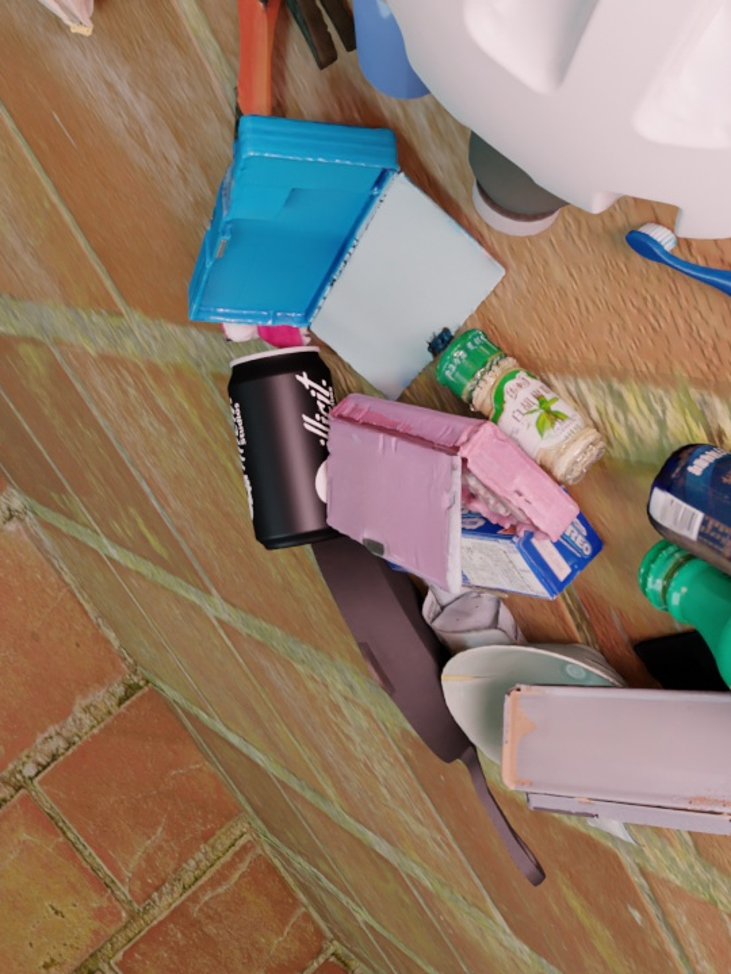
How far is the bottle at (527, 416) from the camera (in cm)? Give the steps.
Opposite edges: (435, 335), (591, 465)
Physical size ≈ 12.2 cm
Apparent size = √((591 - 435)² + (465 - 335)²) = 203 px
Focal length ≈ 1240 px
Distance from the camera = focal length · physical size / apparent size = 1240 · 12.2 / 203 = 74.5 cm
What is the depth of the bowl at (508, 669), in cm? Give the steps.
Opposite edges: (464, 733), (597, 652)
Physical size ≈ 11.5 cm
Apparent size = √((597 - 464)² + (733 - 652)²) = 156 px
Distance from the camera = focal length · physical size / apparent size = 1240 · 11.5 / 156 = 91.4 cm
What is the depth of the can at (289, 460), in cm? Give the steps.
Opposite edges: (273, 349), (308, 543)
Physical size ≈ 15.1 cm
Apparent size = √((308 - 273)² + (543 - 349)²) = 197 px
Distance from the camera = focal length · physical size / apparent size = 1240 · 15.1 / 197 = 95.0 cm
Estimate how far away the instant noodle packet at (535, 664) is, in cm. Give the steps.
Opposite edges: (429, 589), (623, 684)
Physical size ≈ 18.3 cm
Apparent size = √((623 - 429)² + (684 - 589)²) = 216 px
Distance from the camera = focal length · physical size / apparent size = 1240 · 18.3 / 216 = 105.1 cm
